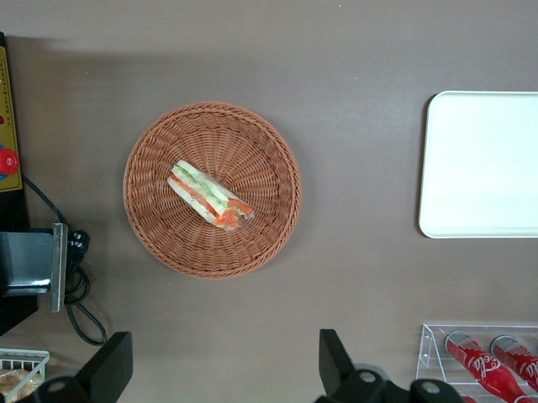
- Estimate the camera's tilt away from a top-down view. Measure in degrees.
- around 9 degrees
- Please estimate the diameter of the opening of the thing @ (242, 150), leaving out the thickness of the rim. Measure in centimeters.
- around 27.3 centimeters
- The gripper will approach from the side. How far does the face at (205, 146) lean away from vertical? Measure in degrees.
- around 89 degrees
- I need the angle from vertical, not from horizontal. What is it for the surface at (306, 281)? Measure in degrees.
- around 90 degrees
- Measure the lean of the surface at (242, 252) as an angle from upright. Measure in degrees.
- around 45 degrees
